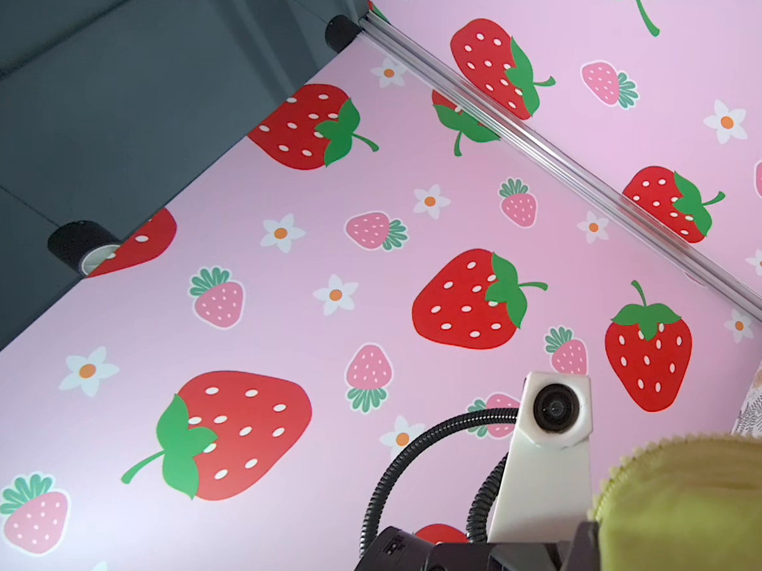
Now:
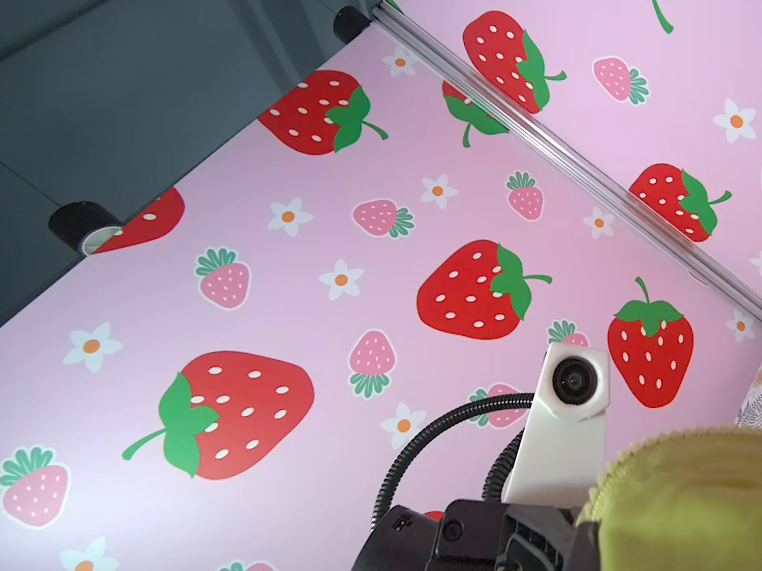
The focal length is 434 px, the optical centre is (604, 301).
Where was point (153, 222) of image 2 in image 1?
[146, 243]
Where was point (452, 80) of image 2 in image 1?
[441, 89]
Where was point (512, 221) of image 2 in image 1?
[506, 228]
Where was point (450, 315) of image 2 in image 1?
[446, 326]
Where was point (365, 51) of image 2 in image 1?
[353, 63]
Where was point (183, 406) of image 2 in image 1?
[181, 428]
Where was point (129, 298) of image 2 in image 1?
[123, 321]
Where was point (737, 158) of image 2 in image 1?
[729, 158]
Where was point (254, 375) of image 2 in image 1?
[251, 394]
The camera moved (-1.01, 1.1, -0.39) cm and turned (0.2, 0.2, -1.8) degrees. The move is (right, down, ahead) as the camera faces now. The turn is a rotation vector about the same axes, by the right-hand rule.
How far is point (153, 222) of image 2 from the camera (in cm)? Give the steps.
Same point in image 1: (146, 243)
Lens distortion: small
With the camera's turn undone = (146, 243) rotated by (-0.2, -0.2, 1.8) degrees = (145, 230)
Shift in x = 145 - 153 = -8 px, too small to triangulate
Depth: about 65.5 cm
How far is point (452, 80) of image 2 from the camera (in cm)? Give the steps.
Same point in image 1: (441, 89)
Lens distortion: small, but non-square pixels can throw off triangulation
Depth: about 84.0 cm
